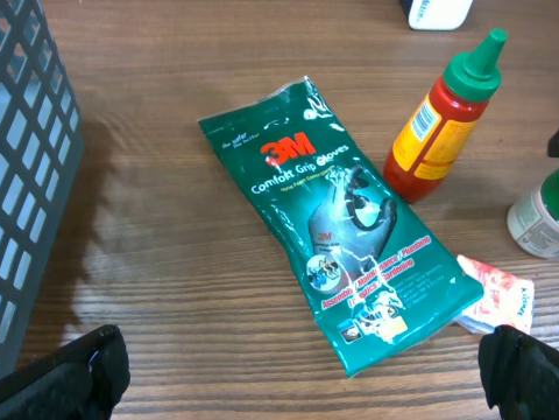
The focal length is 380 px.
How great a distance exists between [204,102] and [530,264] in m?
0.390

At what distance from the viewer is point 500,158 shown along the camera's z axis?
42.4cm

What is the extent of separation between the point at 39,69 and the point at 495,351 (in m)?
0.329

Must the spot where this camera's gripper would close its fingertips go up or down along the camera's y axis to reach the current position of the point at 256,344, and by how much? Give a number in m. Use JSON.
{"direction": "down", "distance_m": 0.077}

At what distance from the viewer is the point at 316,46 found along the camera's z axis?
50.1 centimetres

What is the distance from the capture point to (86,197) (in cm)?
37.3

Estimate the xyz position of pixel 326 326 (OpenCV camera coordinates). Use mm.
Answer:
(39, 95, 308)

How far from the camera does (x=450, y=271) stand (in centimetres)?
31.3

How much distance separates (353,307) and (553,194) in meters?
0.203

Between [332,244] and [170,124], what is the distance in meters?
0.223

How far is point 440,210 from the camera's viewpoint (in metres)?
0.385

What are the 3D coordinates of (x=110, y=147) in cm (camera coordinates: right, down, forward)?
(-17.3, -6.4, 40.3)

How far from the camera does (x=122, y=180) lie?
38.4cm

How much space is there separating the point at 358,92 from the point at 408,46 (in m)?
0.127

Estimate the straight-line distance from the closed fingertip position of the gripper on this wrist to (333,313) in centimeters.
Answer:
22.6

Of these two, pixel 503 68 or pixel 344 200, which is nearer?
pixel 344 200

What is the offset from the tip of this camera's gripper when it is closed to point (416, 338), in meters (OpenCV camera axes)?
(0.103, 0.069, 0.199)

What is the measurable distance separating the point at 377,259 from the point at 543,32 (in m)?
0.508

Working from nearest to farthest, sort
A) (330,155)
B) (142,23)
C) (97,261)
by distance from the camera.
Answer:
(97,261)
(330,155)
(142,23)

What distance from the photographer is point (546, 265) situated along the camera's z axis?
35.9 cm

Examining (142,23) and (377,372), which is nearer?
(377,372)

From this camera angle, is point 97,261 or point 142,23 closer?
point 97,261

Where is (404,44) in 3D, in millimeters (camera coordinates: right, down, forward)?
(175, -230, 514)

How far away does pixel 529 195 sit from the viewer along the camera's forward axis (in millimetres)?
344

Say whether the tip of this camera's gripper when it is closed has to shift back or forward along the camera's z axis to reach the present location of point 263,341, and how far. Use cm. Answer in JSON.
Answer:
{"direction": "forward", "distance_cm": 22.1}

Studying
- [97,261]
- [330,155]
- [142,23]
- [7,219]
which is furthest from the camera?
[142,23]

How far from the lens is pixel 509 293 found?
1.036 ft
